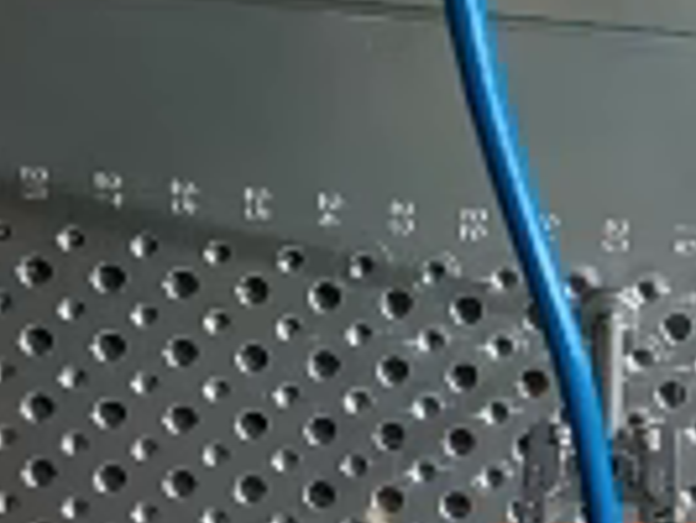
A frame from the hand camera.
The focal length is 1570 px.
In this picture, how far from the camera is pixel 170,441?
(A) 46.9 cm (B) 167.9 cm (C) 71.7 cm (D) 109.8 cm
(A)

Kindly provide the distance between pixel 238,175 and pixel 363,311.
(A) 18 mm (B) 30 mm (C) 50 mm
(C)

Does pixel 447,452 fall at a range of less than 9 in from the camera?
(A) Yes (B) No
(B)

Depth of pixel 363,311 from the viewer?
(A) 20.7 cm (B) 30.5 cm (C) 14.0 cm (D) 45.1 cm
(D)

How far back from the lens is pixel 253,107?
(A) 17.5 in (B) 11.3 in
(A)

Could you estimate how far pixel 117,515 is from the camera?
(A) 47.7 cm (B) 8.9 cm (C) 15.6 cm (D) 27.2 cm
(A)

